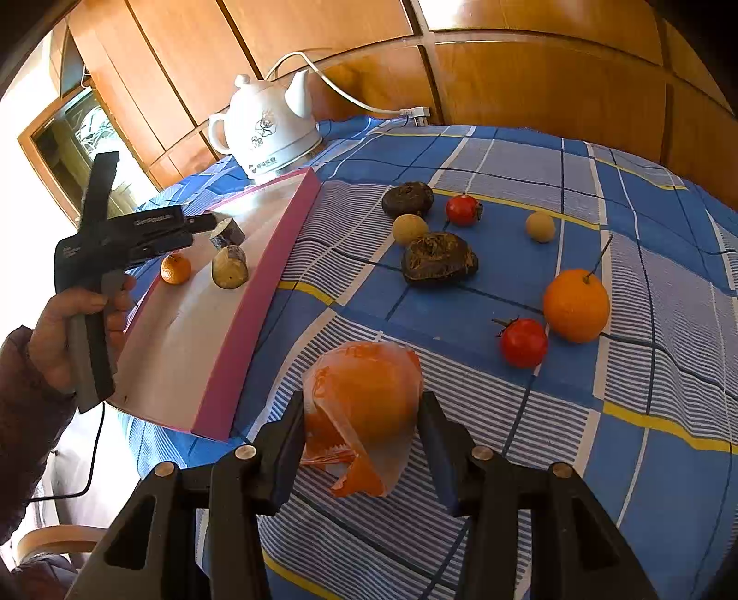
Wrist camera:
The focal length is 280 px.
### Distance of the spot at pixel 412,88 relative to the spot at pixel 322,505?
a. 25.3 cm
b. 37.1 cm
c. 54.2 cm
c

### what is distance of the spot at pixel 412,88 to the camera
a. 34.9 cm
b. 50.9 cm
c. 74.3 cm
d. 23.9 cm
a

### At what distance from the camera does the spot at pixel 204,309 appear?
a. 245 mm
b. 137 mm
a

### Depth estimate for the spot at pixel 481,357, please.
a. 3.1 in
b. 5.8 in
b

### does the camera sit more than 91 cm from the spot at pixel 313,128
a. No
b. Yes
a

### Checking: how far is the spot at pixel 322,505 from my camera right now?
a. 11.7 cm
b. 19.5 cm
a

